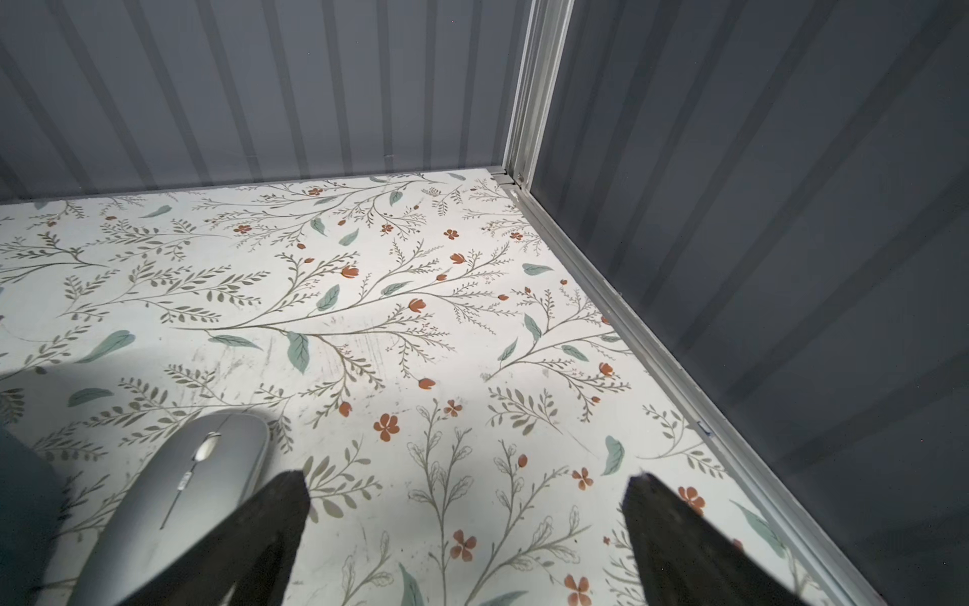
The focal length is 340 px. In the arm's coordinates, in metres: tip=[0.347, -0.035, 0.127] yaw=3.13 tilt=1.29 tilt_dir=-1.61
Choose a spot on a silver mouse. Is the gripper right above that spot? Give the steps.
Silver mouse: at (182, 494)
Where the gripper would land: (444, 583)
Error right in the image ≈ -0.134 m
Error up in the image ≈ 0.025 m
Image right, in the arm's axes = (cos(yaw), sin(yaw)) = (cos(3.13), sin(3.13)) = (-1.000, 0.012)
Image up, in the arm's axes = (-sin(yaw), cos(yaw)) = (-0.012, -1.000)
Move = error right · image right + error up · image up = -0.134 · (-1.000, 0.012) + 0.025 · (-0.012, -1.000) = (0.134, -0.027) m
Target = tip + move = (0.347, -0.035) + (0.134, -0.027) = (0.481, -0.062) m
Length of the move = √(0.134² + (-0.027)²) = 0.137 m
Lined up (within 0.02 m)? 0.137 ≥ 0.02, so no
